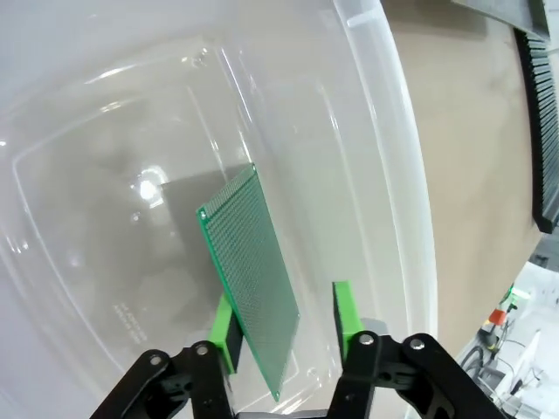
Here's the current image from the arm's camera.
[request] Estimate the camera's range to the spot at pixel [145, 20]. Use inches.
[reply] About 5.7 inches.
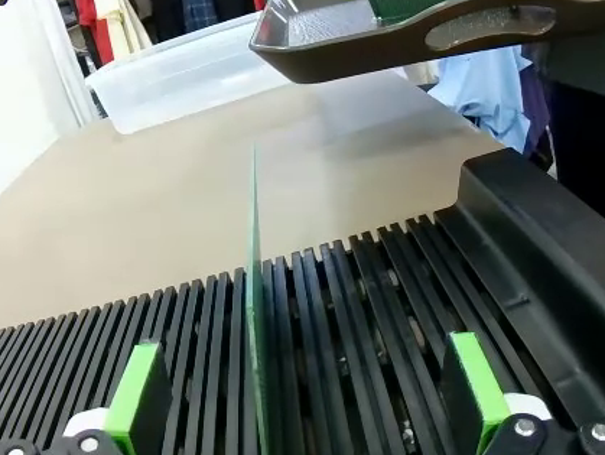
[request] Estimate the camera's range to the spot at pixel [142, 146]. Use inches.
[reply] About 26.3 inches.
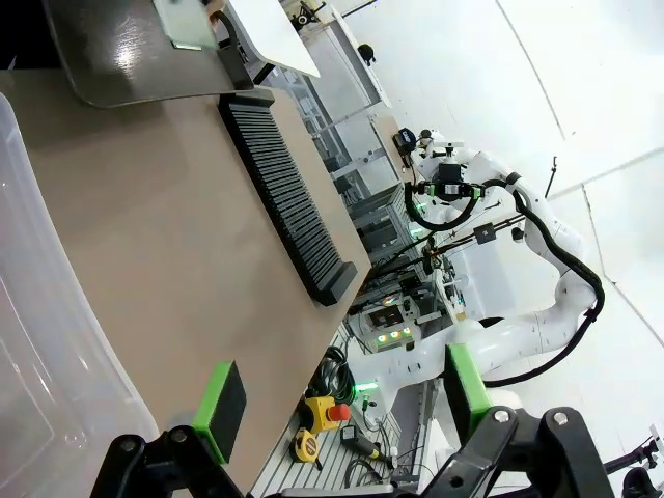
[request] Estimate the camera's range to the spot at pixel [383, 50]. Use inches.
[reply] About 144.6 inches.
